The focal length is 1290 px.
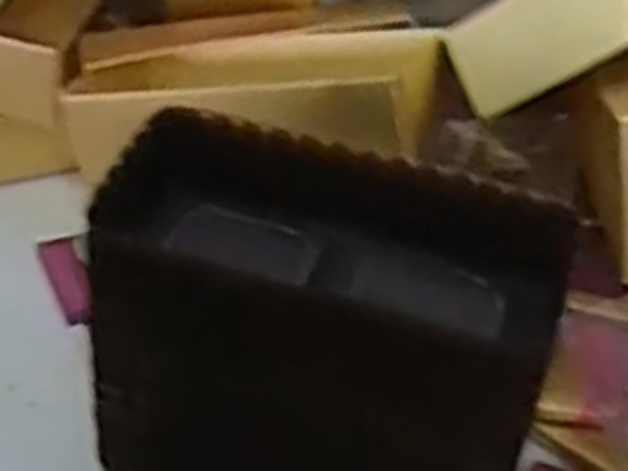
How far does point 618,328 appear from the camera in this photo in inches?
16.88

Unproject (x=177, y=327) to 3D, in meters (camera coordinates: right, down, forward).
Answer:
(-0.034, 0.023, 0.321)

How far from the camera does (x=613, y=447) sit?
1.313 ft

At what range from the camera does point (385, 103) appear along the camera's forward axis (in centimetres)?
38.5

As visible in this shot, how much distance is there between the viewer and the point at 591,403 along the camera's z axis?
0.414 meters

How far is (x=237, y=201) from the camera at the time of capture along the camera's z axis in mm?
335

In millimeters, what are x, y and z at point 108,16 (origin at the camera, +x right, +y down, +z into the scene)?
(-74, -79, 474)

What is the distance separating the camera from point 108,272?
31.3 cm

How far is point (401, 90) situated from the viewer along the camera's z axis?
0.384 meters

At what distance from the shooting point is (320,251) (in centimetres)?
33.0

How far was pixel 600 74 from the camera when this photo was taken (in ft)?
1.311

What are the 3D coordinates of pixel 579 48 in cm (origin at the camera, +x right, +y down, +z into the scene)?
(7.9, -5.5, 38.7)
